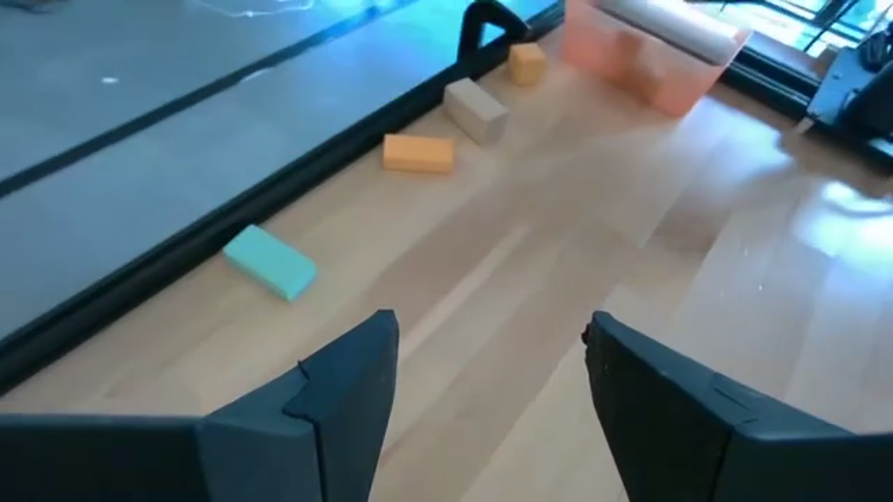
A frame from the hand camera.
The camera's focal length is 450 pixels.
With a barrier placed midway between the teal block at <272, 262> and the orange bar, which side of it in the image, left or right, would the arm reach to grab the teal block at <272, 262>? Answer: Left
Tap the teal block at <272, 262> on its right side, camera view. Does the teal block at <272, 262> end up farther or closer, relative to the orange bar? Answer: Farther
Suppose a person claims the teal block at <272, 262> is closer to the lens than the small orange cube at <526, 62>. Is that person right or wrong? Answer: Right
If the two were slid sideways, each keeping its distance from the camera, until they overlapped in the picture, which of the teal block at <272, 262> or the small orange cube at <526, 62> would be partly hidden? Answer: The small orange cube
